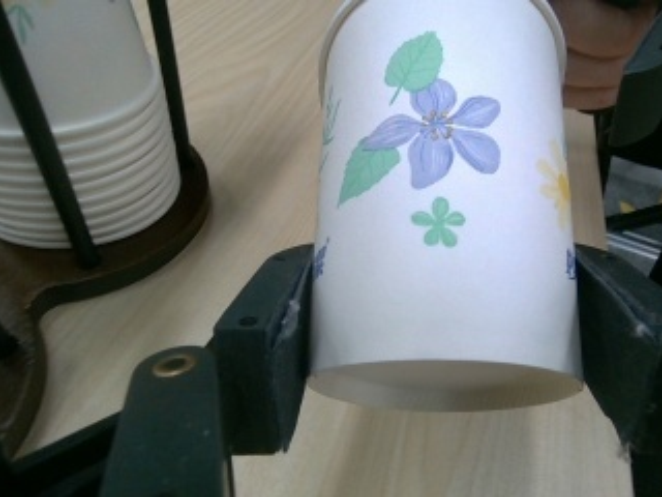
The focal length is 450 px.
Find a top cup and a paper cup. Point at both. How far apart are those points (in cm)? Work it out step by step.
Top cup: at (79, 36), depth ≈ 12.5 cm
Paper cup: at (443, 288), depth ≈ 6.5 cm
Offset across the image ≈ 11.6 cm
Depth offset = 12.5 - 6.5 = 6.0 cm
Distance = √(offset across the image² + depth offset²) = √(11.6² + 6.0²) = 13.1 cm
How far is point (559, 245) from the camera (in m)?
0.075
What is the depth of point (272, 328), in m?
0.063
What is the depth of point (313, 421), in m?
0.156
